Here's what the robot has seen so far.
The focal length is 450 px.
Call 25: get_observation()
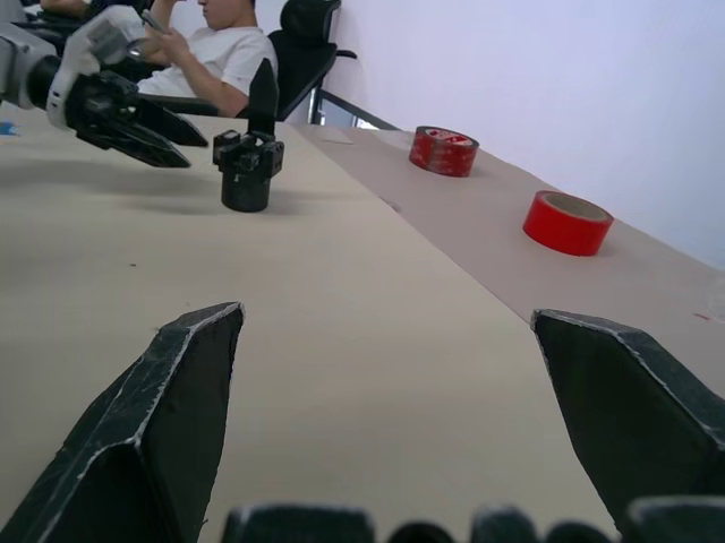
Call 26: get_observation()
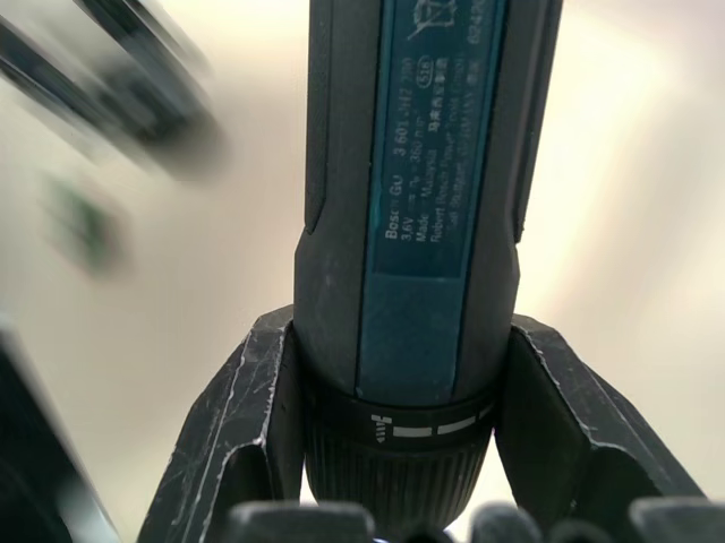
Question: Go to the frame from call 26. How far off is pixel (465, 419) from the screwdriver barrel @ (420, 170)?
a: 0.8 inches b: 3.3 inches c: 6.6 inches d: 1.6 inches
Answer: d

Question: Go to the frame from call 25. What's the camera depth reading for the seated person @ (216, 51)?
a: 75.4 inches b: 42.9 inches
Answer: b

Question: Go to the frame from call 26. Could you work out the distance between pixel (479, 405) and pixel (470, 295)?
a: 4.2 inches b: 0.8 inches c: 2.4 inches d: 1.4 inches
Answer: b

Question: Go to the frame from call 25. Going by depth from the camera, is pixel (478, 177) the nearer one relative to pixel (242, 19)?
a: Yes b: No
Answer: a

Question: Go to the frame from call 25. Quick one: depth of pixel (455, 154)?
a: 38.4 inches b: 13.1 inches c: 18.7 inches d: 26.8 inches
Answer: d

